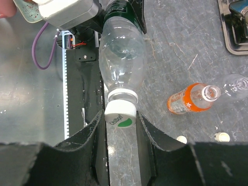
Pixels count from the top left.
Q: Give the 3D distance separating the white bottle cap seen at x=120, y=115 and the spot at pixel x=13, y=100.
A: 51.7 cm
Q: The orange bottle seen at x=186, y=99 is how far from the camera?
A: 33.0 cm
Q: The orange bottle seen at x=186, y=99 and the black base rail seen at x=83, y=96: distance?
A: 31.7 cm
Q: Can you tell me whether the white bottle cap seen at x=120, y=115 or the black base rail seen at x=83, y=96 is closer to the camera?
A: the white bottle cap
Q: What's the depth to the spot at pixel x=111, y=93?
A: 15.1 cm
